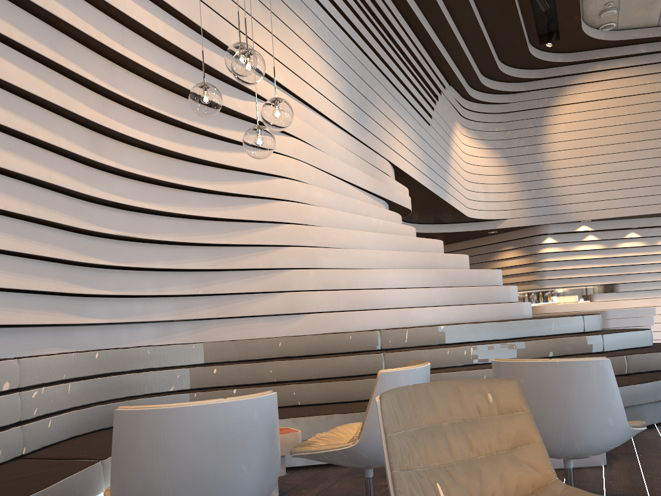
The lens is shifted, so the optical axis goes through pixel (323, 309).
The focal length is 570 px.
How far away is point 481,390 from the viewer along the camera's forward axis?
192cm

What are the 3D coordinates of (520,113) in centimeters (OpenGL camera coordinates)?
(399, 396, -1153)

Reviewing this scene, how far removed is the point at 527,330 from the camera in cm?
523

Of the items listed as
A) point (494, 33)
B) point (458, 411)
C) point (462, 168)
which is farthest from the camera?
point (462, 168)

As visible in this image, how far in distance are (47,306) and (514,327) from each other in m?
3.83

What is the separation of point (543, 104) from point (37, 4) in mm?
10836

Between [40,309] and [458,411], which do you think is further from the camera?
[40,309]

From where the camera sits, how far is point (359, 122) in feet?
19.6

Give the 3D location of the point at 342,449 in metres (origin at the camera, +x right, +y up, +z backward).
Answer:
(0.09, -0.64, -2.61)

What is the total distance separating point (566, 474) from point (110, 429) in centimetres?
282

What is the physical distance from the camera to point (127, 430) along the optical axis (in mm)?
1826

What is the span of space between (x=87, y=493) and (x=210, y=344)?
1.74 m

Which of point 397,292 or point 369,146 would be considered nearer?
point 397,292

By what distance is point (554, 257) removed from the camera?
11863 mm

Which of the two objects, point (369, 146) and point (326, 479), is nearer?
point (326, 479)

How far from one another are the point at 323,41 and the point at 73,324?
11.3 feet

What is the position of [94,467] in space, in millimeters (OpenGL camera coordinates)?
(-1134, -779, -2815)

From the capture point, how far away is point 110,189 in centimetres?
342

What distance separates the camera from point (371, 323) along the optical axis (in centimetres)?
479

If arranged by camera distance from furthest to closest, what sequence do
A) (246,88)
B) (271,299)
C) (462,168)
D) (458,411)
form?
(462,168)
(271,299)
(246,88)
(458,411)

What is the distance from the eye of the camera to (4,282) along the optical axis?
9.33 ft

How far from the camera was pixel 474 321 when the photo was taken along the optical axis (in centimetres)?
534

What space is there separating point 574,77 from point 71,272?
11062mm
